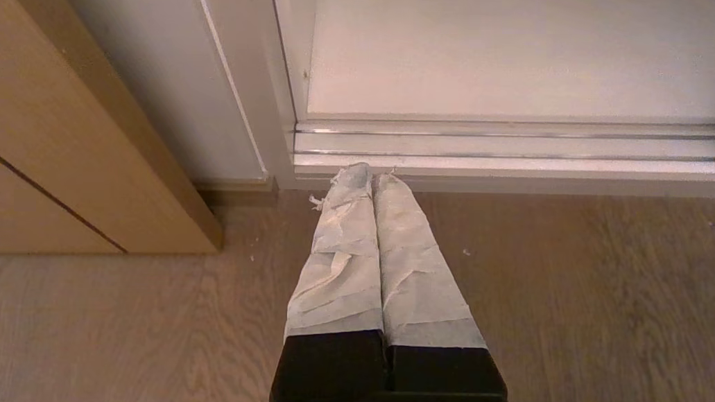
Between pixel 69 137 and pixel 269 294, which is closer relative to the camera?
pixel 69 137

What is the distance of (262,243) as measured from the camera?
76.1 centimetres

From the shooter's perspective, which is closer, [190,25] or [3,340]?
[190,25]

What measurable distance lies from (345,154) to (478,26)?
37.9 cm

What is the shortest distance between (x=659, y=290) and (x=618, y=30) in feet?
1.589

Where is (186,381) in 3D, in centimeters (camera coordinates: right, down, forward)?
(-26.1, 27.5, 66.6)

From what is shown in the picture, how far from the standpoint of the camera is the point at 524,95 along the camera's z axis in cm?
81.0

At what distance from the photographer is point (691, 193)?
0.809 metres

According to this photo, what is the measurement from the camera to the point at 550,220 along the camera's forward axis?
791mm

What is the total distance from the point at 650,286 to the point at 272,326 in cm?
60.4

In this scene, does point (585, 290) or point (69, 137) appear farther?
point (585, 290)

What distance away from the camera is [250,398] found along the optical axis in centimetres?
65.7

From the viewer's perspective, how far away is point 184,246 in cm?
69.5

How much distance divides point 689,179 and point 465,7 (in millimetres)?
495

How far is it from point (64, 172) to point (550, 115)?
2.419 feet

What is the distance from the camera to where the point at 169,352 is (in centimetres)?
68.2

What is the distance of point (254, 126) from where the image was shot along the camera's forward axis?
2.024 feet

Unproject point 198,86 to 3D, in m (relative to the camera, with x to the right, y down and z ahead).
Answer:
(-0.190, -0.137, 0.526)

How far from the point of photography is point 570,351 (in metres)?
0.698

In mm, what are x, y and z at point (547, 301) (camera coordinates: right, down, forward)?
(298, 159, 730)

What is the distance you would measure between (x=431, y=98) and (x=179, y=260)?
0.517 metres
